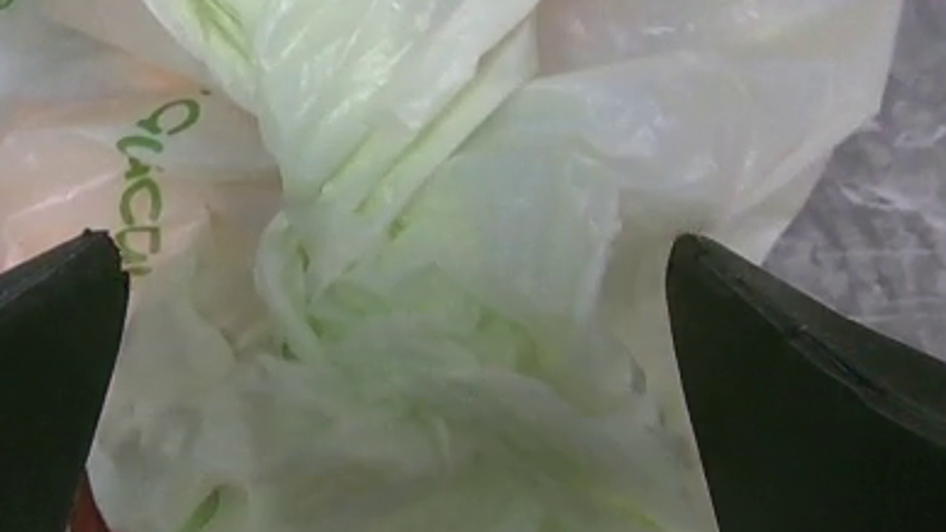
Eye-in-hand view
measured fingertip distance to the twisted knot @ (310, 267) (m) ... 0.015
